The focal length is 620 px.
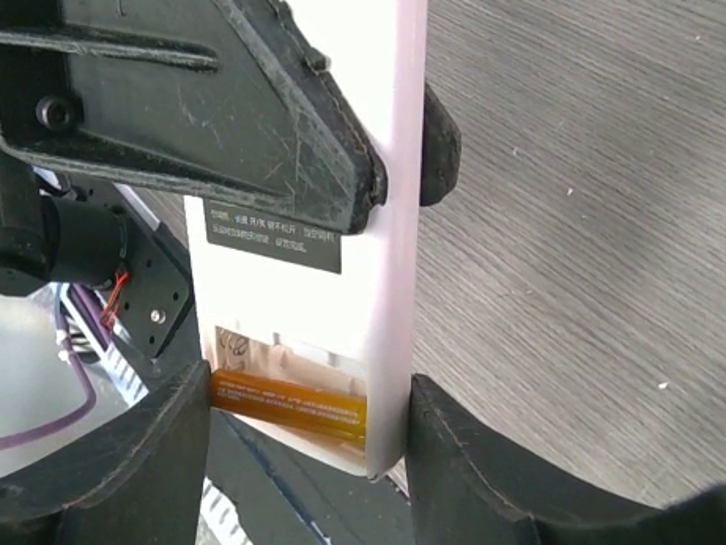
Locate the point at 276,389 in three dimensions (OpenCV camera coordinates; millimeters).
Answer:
(-19, 25, 130)

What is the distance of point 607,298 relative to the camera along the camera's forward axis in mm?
280

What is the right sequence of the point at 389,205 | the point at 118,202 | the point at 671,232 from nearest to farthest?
1. the point at 389,205
2. the point at 671,232
3. the point at 118,202

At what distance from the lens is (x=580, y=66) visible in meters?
0.295

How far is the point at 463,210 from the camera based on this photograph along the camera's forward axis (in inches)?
12.64

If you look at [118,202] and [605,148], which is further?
[118,202]

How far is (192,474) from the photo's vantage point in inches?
4.55

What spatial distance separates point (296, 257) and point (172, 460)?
4.4 centimetres

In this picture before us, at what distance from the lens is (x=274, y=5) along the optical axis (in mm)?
99

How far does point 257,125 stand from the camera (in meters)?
0.102

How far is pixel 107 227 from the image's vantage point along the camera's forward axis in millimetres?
442

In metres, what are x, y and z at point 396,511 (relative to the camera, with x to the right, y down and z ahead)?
(0.018, 0.128, 0.326)

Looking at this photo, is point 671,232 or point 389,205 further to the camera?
point 671,232

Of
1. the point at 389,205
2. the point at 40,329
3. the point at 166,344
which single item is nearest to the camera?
the point at 389,205

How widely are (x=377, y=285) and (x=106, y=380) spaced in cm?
42.7

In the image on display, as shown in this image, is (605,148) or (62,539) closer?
(62,539)

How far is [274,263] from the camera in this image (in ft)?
0.400

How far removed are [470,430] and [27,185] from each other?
36.9 centimetres

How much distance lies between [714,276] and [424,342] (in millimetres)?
134

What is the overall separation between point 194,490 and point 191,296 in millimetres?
315

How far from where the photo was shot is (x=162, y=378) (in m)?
0.433

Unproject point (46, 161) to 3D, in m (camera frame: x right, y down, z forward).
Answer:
(-0.063, -0.022, 0.119)
